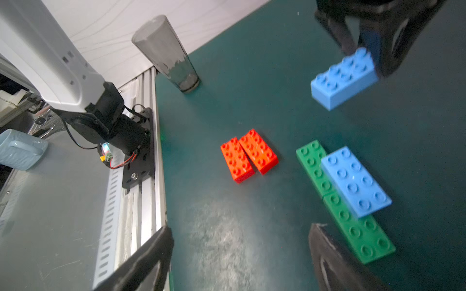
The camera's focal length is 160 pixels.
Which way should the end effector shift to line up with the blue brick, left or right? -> right
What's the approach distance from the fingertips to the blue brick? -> 0.078 m
